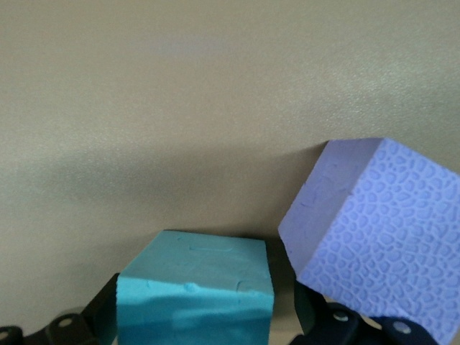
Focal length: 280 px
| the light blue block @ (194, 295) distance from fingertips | 6.3 cm |
